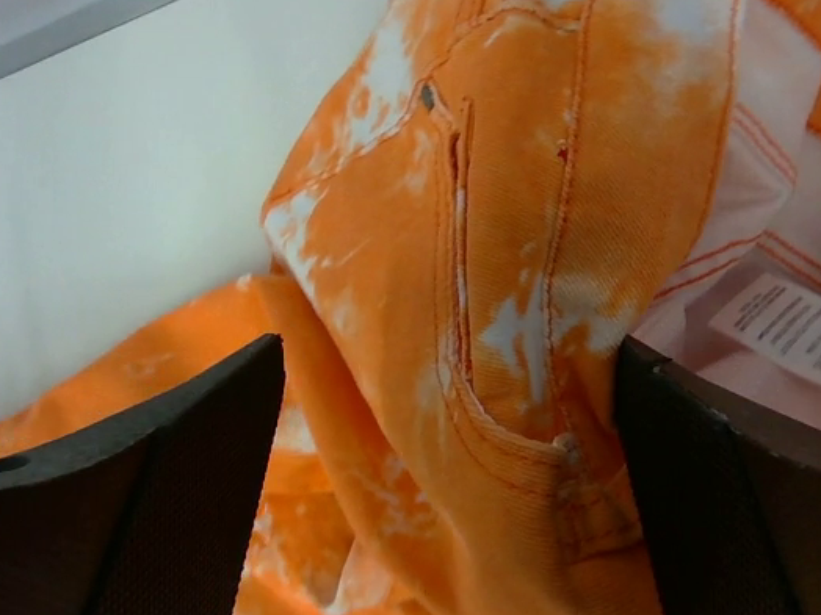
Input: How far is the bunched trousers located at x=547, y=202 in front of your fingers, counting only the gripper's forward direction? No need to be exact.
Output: 2 cm
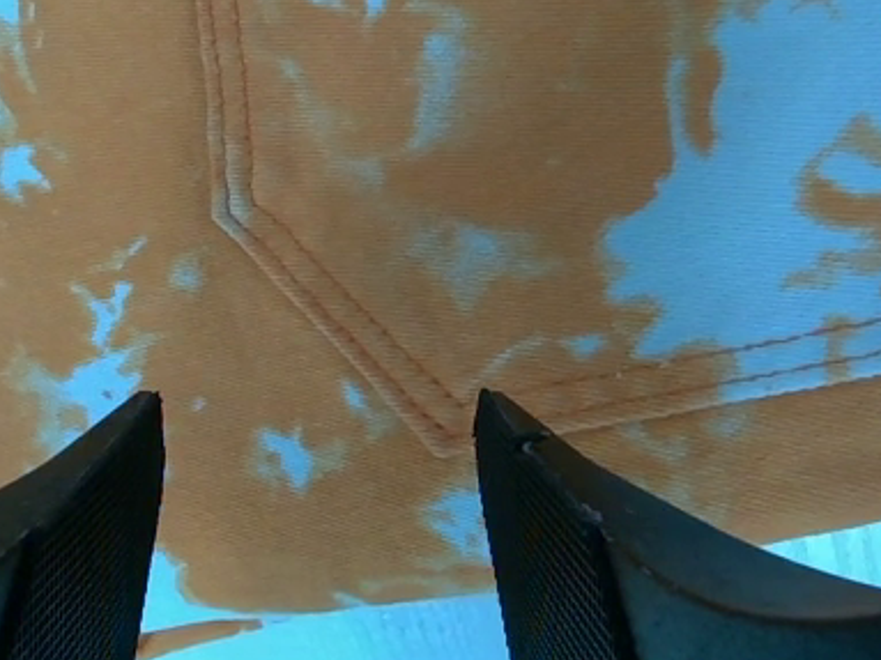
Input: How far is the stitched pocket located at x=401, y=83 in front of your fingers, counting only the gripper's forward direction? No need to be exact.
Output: 7 cm
